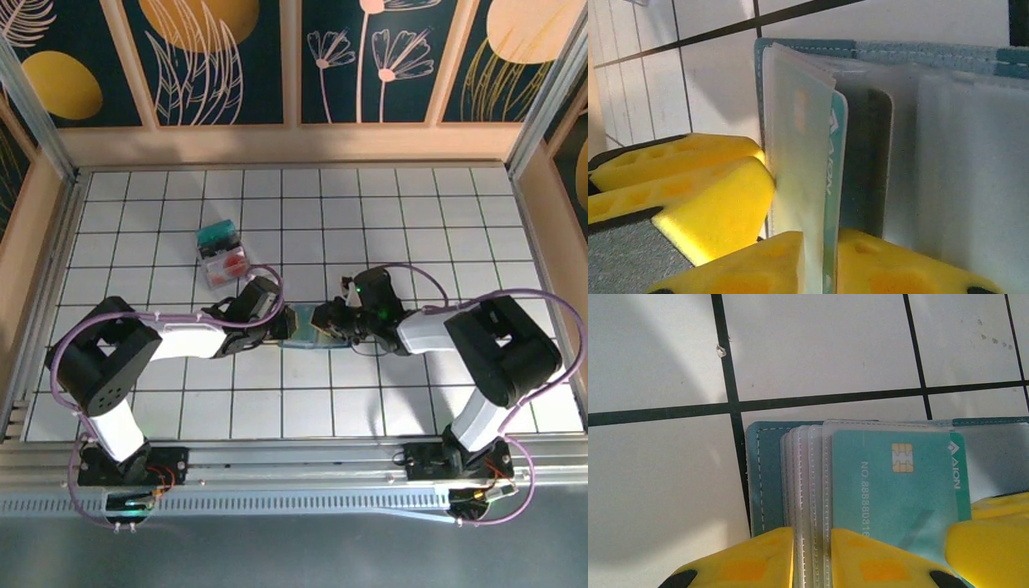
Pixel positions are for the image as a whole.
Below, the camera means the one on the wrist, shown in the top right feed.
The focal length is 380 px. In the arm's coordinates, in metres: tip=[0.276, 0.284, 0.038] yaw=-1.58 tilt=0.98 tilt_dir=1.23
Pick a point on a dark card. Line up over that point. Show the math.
Dark card: pixel (871, 154)
Going straight down, the gripper lands at: (817, 249)
Gap right in the picture ≈ 0.002 m
Gap up in the picture ≈ 0.022 m
Picture right, in the arm's axes = (cos(yaw), sin(yaw)) = (cos(-1.58), sin(-1.58)) = (-0.009, -1.000)
Picture up, in the arm's axes = (-sin(yaw), cos(yaw)) = (1.000, -0.009)
Move = gap right · picture right + gap up · picture up = 0.002 · (-0.009, -1.000) + 0.022 · (1.000, -0.009) = (0.022, -0.002) m
Target = tip + move = (0.276, 0.284) + (0.022, -0.002) = (0.298, 0.282) m
Length of the move = √(0.022² + (-0.002)²) = 0.022 m
Lined up before the move (within 0.02 m)? 0.022 ≥ 0.02, so no
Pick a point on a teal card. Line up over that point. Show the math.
Teal card: pixel (836, 134)
Going straight down, the gripper lands at: (817, 249)
Gap right in the picture ≈ 0.012 m
Gap up in the picture ≈ 0.032 m
Picture right, in the arm's axes = (cos(yaw), sin(yaw)) = (cos(-1.58), sin(-1.58)) = (-0.009, -1.000)
Picture up, in the arm's axes = (-sin(yaw), cos(yaw)) = (1.000, -0.009)
Move = gap right · picture right + gap up · picture up = 0.012 · (-0.009, -1.000) + 0.032 · (1.000, -0.009) = (0.032, -0.012) m
Target = tip + move = (0.276, 0.284) + (0.032, -0.012) = (0.308, 0.272) m
Length of the move = √(0.032² + (-0.012)²) = 0.034 m
Lined up before the move (within 0.02 m)? 0.034 ≥ 0.02, so no
